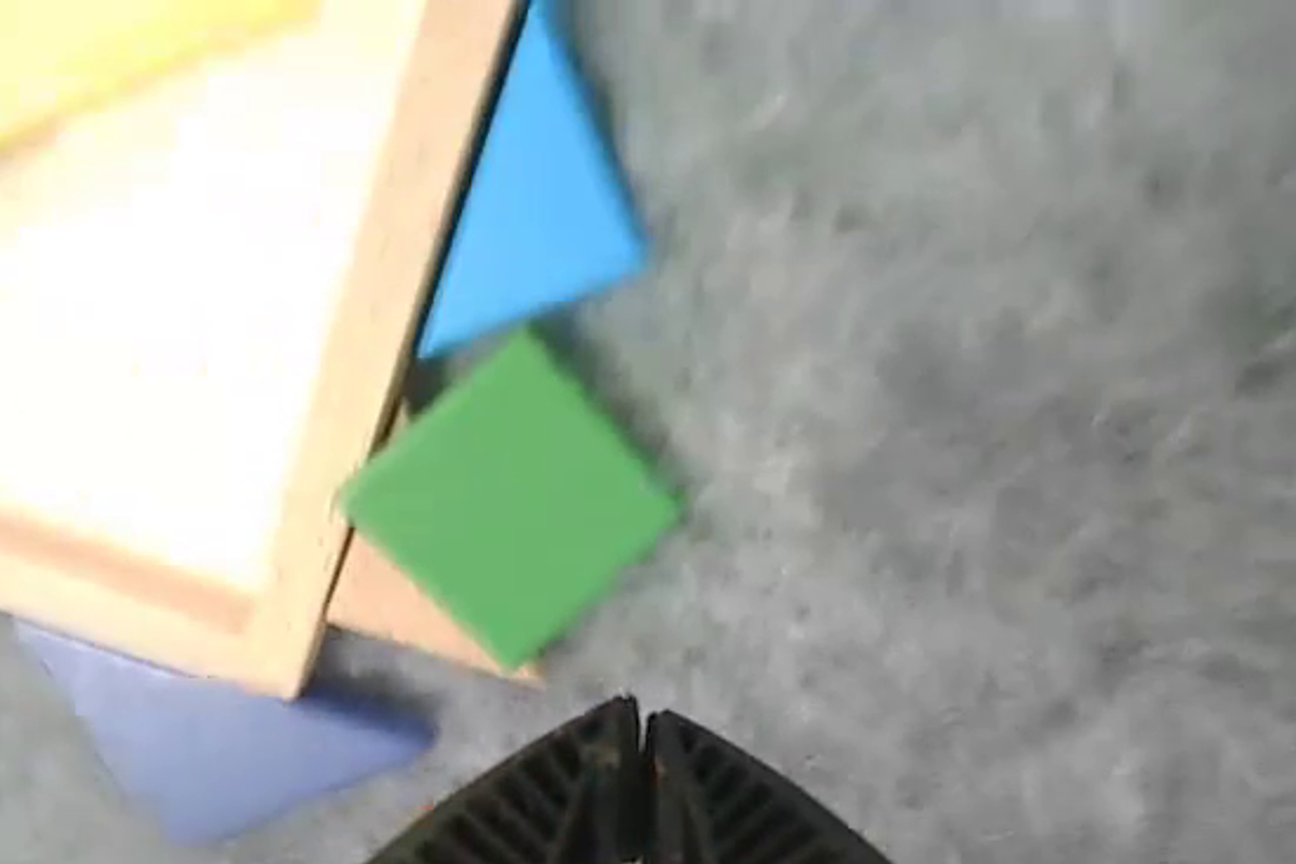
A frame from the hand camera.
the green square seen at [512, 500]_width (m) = 0.04
